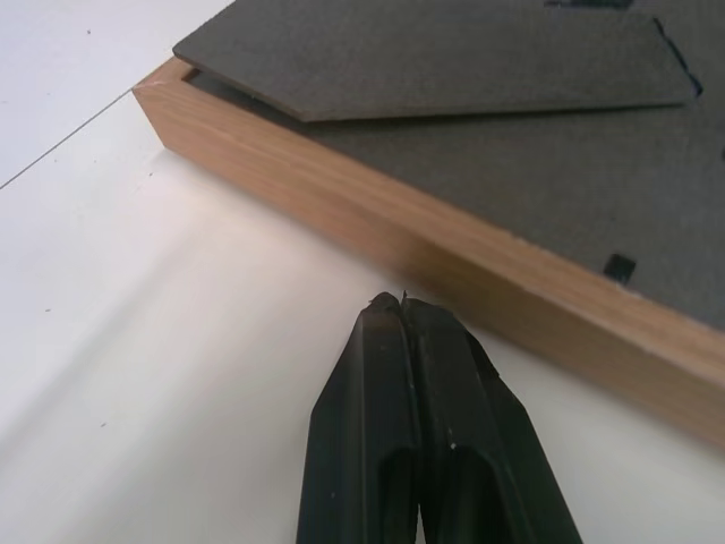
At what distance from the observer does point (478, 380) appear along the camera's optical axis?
0.065m

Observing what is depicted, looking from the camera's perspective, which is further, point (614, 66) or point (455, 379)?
point (614, 66)

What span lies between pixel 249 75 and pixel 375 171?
0.041 metres

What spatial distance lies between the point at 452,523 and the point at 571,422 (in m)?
0.042

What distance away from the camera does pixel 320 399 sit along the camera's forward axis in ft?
0.221

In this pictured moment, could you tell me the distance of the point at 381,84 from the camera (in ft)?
0.332

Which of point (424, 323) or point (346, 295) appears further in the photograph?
point (346, 295)

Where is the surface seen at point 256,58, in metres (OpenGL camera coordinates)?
(-0.026, 0.053, -0.108)

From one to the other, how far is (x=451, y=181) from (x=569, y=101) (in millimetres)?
37

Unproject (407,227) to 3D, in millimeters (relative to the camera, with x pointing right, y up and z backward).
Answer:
(8, 9, -84)

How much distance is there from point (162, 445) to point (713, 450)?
0.354ft

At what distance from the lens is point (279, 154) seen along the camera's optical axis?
0.095 metres

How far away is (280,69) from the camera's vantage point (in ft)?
0.344

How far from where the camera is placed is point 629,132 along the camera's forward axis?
0.332ft

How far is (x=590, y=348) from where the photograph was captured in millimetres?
78

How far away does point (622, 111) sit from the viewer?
0.105 meters

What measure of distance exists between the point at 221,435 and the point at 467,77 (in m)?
0.096

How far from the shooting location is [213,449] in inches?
3.52

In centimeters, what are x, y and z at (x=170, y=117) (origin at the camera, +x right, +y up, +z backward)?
(-4.8, 3.9, -11.1)

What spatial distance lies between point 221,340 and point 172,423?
20 mm
